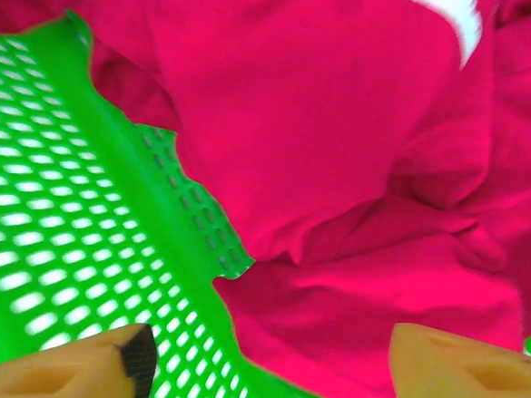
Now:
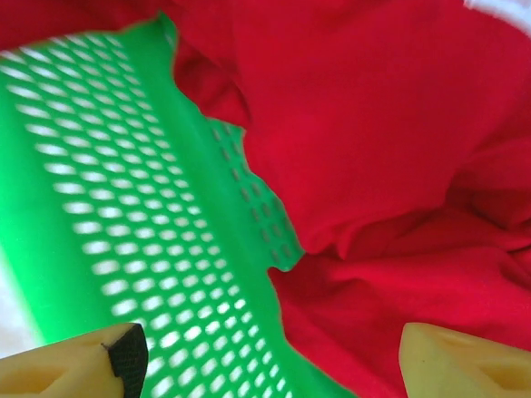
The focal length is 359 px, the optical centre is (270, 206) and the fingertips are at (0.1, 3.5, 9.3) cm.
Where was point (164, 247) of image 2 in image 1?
[89, 253]
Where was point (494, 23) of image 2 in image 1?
[414, 8]
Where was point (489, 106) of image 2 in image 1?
[418, 92]
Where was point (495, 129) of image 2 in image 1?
[425, 114]
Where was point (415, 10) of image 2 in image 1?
out of view
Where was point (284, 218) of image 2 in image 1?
[227, 222]
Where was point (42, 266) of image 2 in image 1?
out of view
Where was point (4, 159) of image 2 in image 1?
out of view
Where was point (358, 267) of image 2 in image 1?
[313, 270]
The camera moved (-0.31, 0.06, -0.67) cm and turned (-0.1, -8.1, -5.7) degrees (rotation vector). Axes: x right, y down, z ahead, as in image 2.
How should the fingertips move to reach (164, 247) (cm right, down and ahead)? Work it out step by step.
Same point in image 1: (89, 253)
Lens distortion: too large to triangulate
Depth: about 14.5 cm
Right of the camera = (x - centre x) * depth / focal length = (164 - 270) * 14.5 / 359 = -4.3 cm
Down from the camera = (y - centre y) * depth / focal length = (247 - 206) * 14.5 / 359 = 1.7 cm
Offset = (right, down, depth) - fingertips = (-4.3, 1.7, 14.5) - (0.1, 3.5, 9.3) = (-4.4, -1.8, 5.2) cm
Between the fingers? no
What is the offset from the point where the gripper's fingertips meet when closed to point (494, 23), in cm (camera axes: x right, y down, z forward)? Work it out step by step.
Same point in image 1: (414, 8)
Lens distortion: small
Corrected for the turn = (414, 8) rotated by (0.1, 8.1, 5.7) degrees = (498, 11)
Disparity in y = 11 - 23 = -12 px
Pixels from centre = 11 - 206 = -195 px
Depth = (focal length * move down - pixels from centre * move ahead) / disparity = (359 * 0.06 - (-195) * (-0.67)) / (-12) = (21.54 - 130.65) / (-12) = -109.11 / (-12) = 9.1 cm
Right of the camera = (x - centre x) * depth / focal length = (494 - 270) * 9.1 / 359 = 5.7 cm
Down from the camera = (y - centre y) * depth / focal length = (23 - 206) * 9.1 / 359 = -4.6 cm
Offset = (right, down, depth) - fingertips = (5.7, -4.6, 9.1) - (0.1, 3.5, 9.3) = (5.6, -8.1, -0.2) cm
Between the fingers? no
